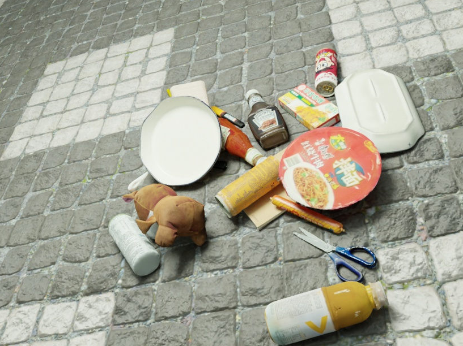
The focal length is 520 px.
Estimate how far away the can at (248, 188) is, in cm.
104.7
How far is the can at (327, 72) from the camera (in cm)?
125.9
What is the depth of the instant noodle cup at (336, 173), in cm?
100.2
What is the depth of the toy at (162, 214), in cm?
105.8
